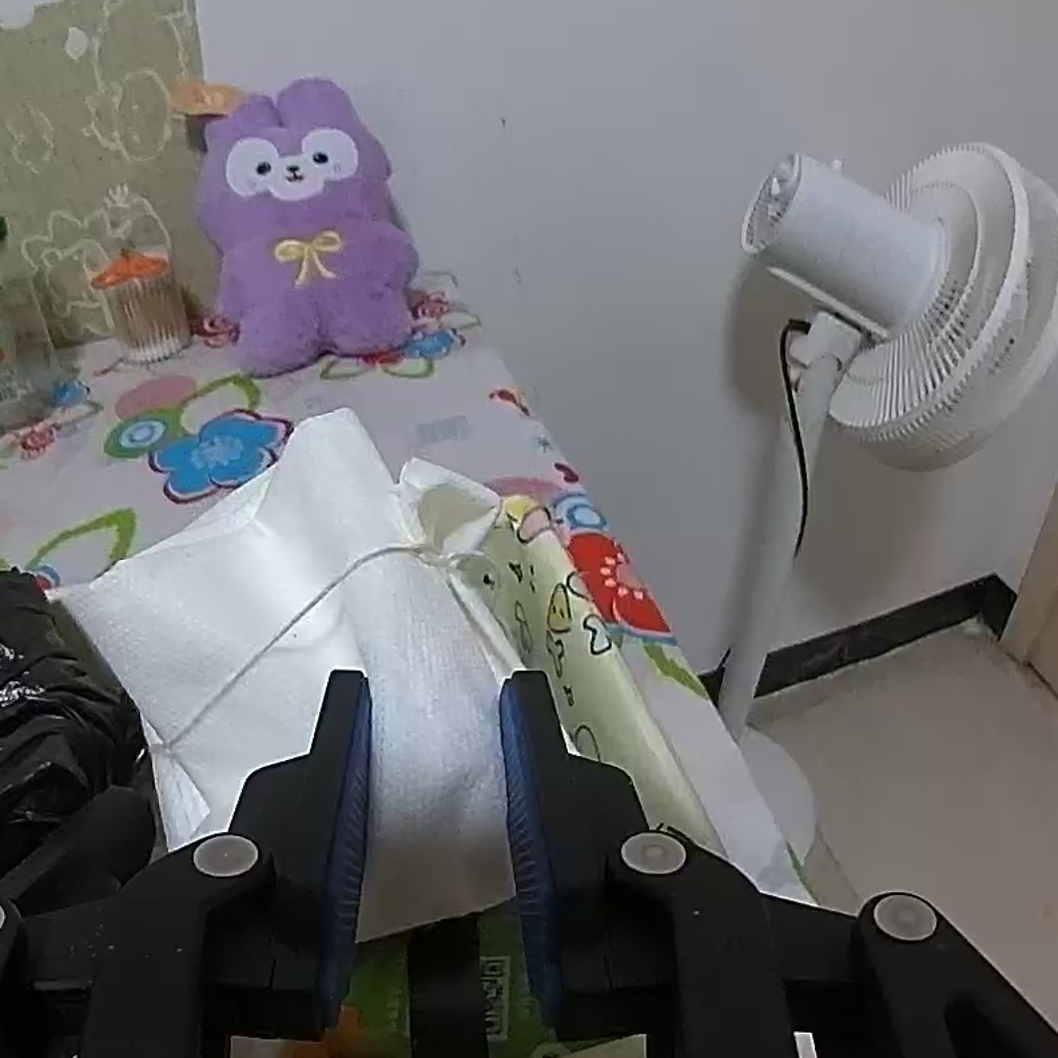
**Check this for me: is the purple plush toy near (318, 265) narrower than 20 cm? (yes/no)**
Yes

**Determine if the black bag near (28, 718) sits right or left of the white cloth near (333, 536) in the picture.**
Left

**The purple plush toy near (318, 265) doesn't move. Which direction in the frame, up or down, does the white cloth near (333, 536) have to travel to reach it?**
Up

**With respect to the camera, is the purple plush toy near (318, 265) moved farther or closer when it's brought to the white cloth near (333, 536)?**
Closer

